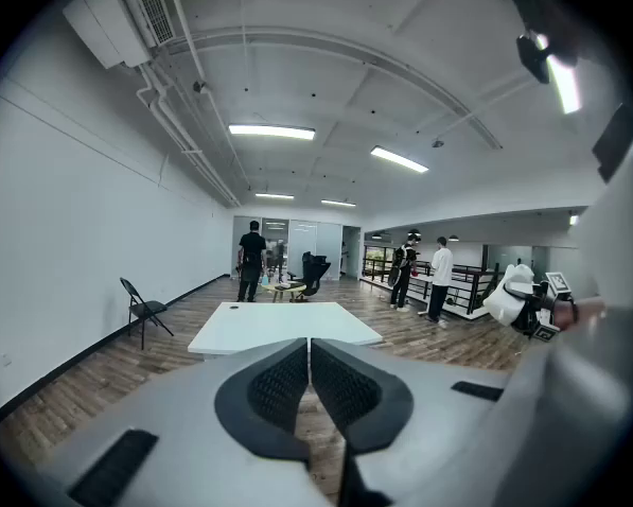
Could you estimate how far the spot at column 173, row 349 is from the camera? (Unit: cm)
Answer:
roughly 125.6cm
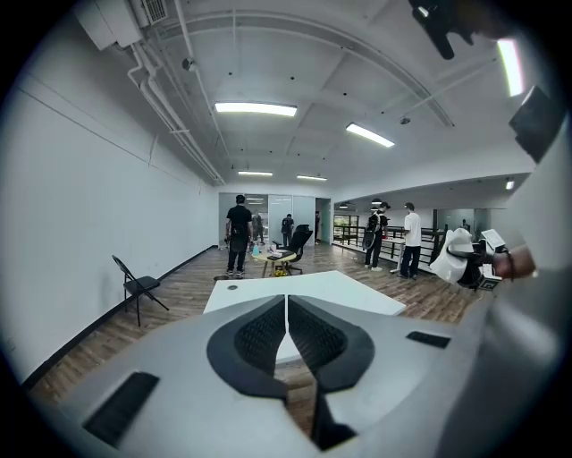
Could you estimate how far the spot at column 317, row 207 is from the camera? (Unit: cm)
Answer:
roughly 661.1cm
